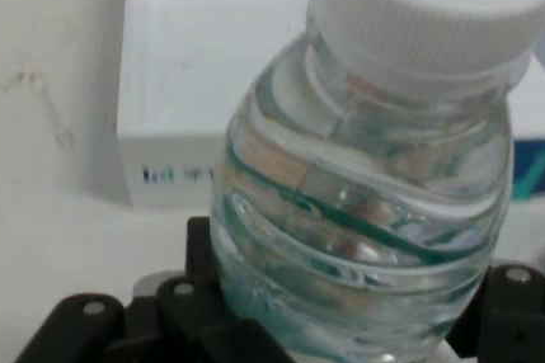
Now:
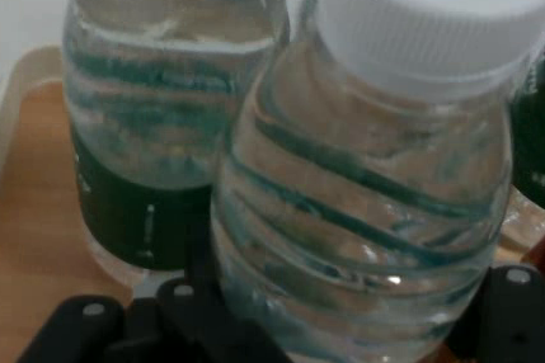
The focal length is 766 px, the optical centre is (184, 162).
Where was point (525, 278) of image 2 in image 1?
on the gripper
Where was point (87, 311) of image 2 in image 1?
on the gripper
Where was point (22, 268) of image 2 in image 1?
out of view
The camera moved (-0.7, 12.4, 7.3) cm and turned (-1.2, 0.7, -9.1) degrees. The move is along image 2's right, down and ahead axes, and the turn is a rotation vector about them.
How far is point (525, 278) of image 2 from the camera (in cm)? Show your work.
In image 1: it moves with the camera, so can't triangulate
Estimated depth ≈ 14.0 cm
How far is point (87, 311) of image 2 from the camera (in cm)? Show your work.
In image 1: it moves with the camera, so can't triangulate
Estimated depth ≈ 14.2 cm
